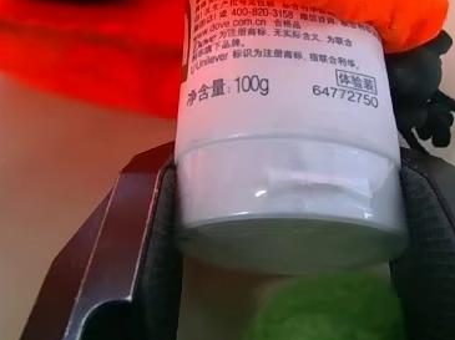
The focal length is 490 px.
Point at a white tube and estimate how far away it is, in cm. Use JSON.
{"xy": [286, 151], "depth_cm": 7.1}
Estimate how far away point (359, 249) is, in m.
0.074
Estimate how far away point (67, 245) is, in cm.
6.4
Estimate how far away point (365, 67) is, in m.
0.081
